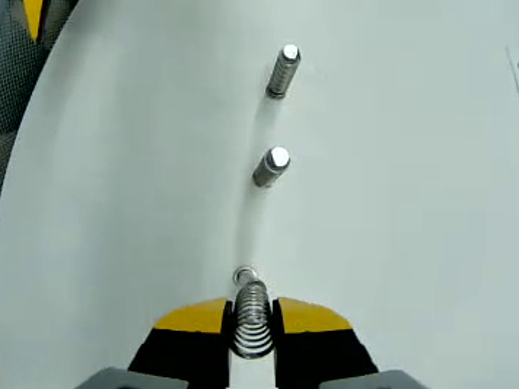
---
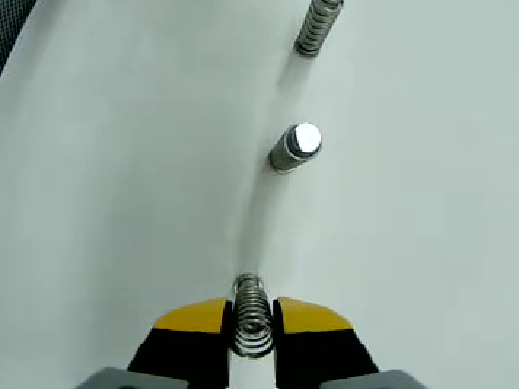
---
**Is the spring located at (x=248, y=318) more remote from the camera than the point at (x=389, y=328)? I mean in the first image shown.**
no

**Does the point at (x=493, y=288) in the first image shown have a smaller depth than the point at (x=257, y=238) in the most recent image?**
no

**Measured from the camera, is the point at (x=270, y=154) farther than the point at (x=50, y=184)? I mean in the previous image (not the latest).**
no

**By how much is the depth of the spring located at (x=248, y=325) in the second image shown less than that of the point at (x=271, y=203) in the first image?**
12.7cm

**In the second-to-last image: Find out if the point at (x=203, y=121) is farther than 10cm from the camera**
yes

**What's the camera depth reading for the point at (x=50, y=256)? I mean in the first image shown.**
19.9cm

